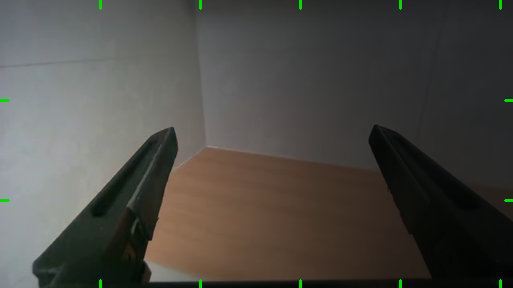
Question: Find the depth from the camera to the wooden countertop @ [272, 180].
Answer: 0.827 m

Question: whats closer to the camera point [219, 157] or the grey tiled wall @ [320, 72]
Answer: the grey tiled wall @ [320, 72]

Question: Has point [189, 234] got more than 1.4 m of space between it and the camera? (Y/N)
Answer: N

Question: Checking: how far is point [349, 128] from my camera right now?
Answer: 0.897 m

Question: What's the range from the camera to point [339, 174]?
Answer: 0.854 m

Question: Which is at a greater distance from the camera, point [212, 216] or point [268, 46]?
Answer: point [268, 46]

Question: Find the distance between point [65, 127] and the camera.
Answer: 0.582 m

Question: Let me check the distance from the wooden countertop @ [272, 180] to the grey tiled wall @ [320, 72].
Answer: 0.390 m

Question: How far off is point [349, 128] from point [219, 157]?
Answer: 0.485 m

